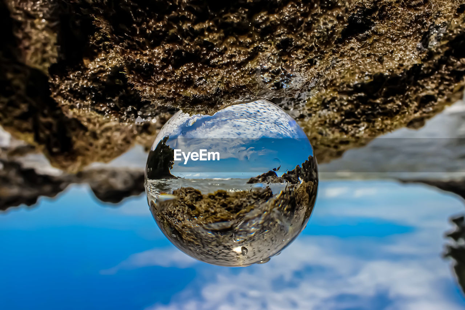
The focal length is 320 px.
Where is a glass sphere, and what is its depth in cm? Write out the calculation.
Pixel: (231, 182)
Opposite edges: (148, 199), (315, 167)
Span in pixels = √((315 − 148)² + (199 − 167)²) = 170 px
Real span ≈ 8.0 cm
Distance from the camera = focal length × real span / span in pixels = 320 × 8.0 / 170 = 15.1 cm
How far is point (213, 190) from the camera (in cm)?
14.5
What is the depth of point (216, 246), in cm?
15.8
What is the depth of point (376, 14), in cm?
15.7
